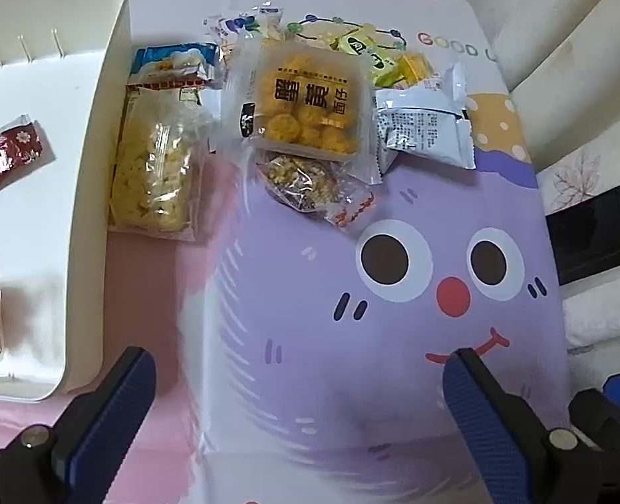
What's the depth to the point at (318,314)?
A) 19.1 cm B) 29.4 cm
B) 29.4 cm
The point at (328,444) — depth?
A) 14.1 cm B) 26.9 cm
B) 26.9 cm
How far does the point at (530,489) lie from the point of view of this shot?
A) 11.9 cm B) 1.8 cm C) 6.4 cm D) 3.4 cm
C) 6.4 cm
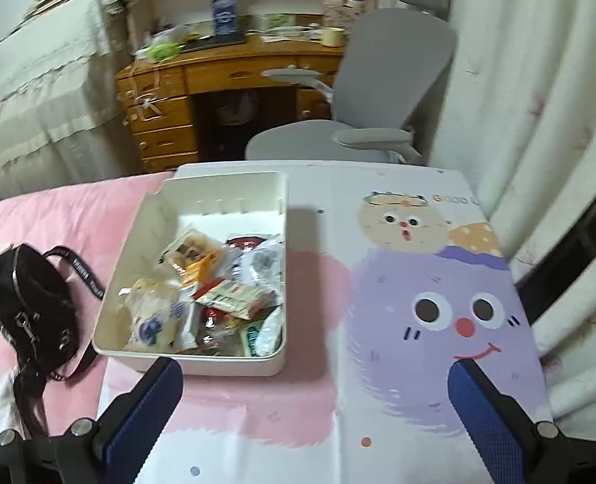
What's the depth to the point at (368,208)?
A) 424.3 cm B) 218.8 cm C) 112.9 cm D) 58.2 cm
D) 58.2 cm
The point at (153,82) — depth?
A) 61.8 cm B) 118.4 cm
B) 118.4 cm
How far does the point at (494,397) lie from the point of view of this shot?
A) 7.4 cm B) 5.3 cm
A) 7.4 cm
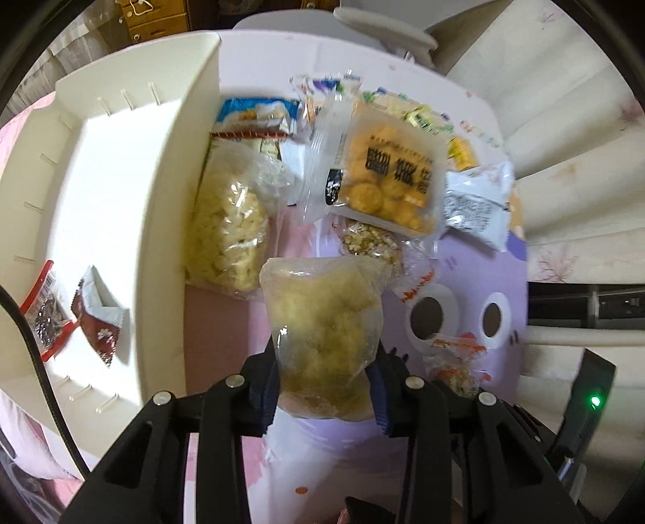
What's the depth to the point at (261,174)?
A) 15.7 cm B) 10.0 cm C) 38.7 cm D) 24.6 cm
A) 15.7 cm
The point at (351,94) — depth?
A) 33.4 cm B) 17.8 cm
B) 17.8 cm
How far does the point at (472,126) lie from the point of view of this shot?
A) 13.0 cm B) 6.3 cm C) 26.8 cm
C) 26.8 cm
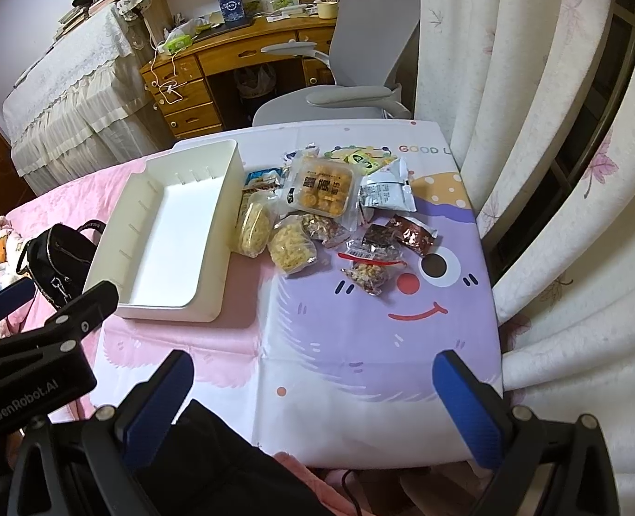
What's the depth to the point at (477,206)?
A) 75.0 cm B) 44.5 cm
B) 44.5 cm
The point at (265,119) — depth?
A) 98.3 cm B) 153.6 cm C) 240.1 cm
A) 98.3 cm
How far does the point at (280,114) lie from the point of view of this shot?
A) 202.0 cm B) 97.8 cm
B) 97.8 cm
